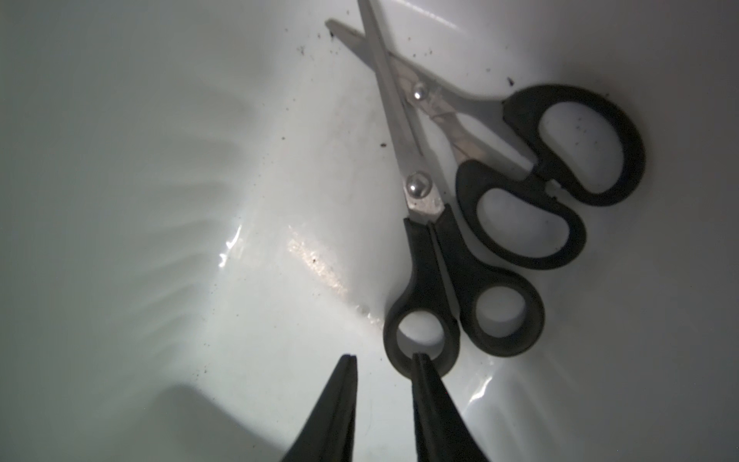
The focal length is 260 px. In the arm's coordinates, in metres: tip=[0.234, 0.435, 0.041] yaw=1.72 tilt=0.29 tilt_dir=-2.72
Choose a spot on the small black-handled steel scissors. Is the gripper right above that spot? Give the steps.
Small black-handled steel scissors: pixel (429, 256)
Going straight down, the gripper lands at: (385, 345)
Offset right in the picture ≈ 0.018 m
Offset up in the picture ≈ 0.039 m
Picture right, in the arm's axes = (cos(yaw), sin(yaw)) = (cos(1.72), sin(1.72)) = (-0.149, 0.989)
Picture up, in the arm's axes = (-sin(yaw), cos(yaw)) = (-0.989, -0.149)
Move = offset right * picture right + offset up * picture up = 0.018 * (-0.149, 0.989) + 0.039 * (-0.989, -0.149) = (-0.041, 0.012) m
Target = tip + move = (0.234, 0.435) + (-0.041, 0.012) = (0.193, 0.447) m
Length of the move = sqrt((-0.041)^2 + 0.012^2) = 0.043 m
Lined up (within 0.02 m)? 0.043 >= 0.02, so no
